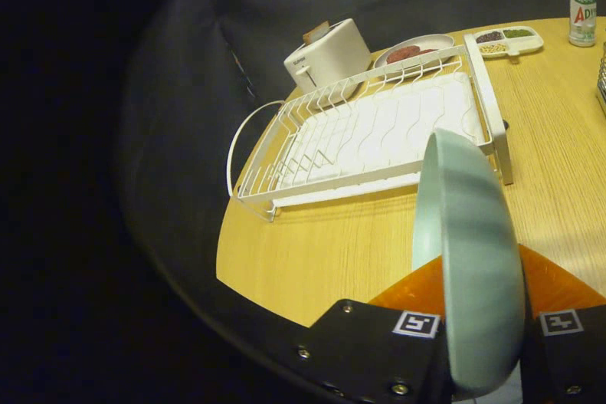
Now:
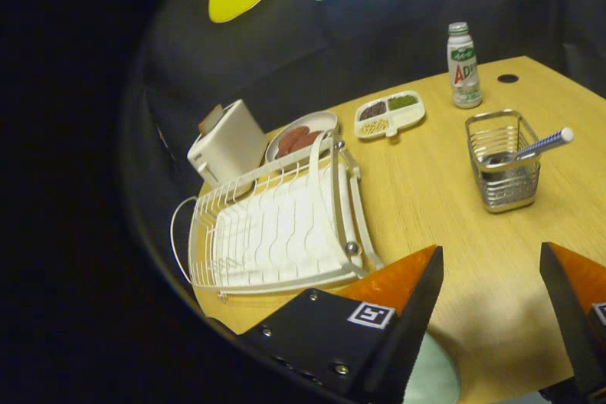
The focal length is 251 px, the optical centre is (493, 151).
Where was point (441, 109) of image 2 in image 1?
[556, 44]
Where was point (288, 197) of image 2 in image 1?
[395, 103]
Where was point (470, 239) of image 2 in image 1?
[595, 147]
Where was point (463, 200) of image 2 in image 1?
[587, 113]
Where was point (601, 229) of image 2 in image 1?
out of view
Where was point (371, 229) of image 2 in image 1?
hidden
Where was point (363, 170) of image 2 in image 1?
hidden
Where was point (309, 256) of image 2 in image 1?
[415, 153]
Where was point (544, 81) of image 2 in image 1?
out of view
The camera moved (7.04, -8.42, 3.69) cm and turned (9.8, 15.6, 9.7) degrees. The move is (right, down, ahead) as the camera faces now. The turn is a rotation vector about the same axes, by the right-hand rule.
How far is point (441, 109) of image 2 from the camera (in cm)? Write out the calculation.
In image 1: (556, 44)
Lens distortion: too large to triangulate
Depth: about 53.1 cm
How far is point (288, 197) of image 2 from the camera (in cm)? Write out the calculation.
In image 1: (395, 103)
Lens distortion: too large to triangulate
Depth: about 32.4 cm
